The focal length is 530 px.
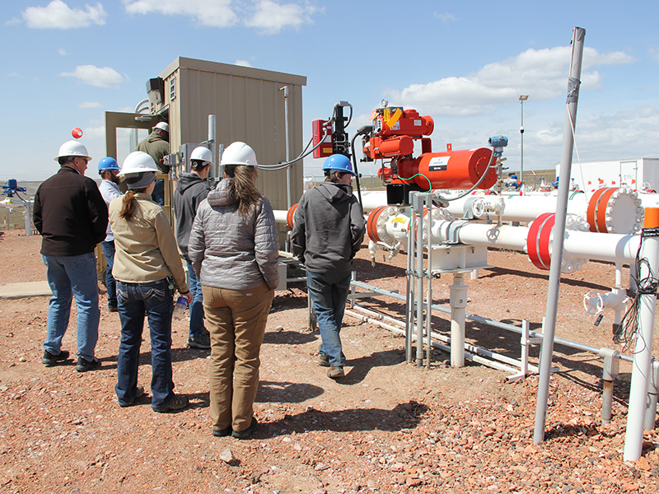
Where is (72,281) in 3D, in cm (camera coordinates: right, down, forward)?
(-215, 29, 442)

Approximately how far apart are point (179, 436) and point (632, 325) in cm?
285

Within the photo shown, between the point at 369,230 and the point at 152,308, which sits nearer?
the point at 152,308

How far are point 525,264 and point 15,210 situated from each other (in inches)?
1292

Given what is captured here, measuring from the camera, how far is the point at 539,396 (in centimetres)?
322

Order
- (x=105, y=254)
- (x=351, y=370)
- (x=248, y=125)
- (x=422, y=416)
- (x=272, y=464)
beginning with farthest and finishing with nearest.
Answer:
(x=248, y=125) → (x=105, y=254) → (x=351, y=370) → (x=422, y=416) → (x=272, y=464)

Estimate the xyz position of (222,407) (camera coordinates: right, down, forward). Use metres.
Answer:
(-0.68, 1.01, 3.34)

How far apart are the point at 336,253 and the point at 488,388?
63.1 inches

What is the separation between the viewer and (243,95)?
25.0ft

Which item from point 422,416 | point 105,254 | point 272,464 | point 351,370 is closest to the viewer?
point 272,464

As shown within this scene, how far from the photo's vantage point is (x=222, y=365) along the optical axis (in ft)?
10.9

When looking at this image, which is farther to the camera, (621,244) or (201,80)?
(201,80)

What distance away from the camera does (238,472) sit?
299cm

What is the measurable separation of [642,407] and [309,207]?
279 centimetres

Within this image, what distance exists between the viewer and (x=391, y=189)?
5.12 metres

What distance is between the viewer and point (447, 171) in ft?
14.8

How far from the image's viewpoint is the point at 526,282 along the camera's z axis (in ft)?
28.3

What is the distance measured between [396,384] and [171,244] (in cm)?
209

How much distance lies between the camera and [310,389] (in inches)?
165

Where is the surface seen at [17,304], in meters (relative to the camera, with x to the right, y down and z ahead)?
(-4.16, 0.76, 7.05)

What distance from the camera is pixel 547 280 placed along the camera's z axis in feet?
28.9

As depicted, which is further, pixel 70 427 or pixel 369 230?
pixel 369 230

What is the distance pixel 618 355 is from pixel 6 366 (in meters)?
4.86
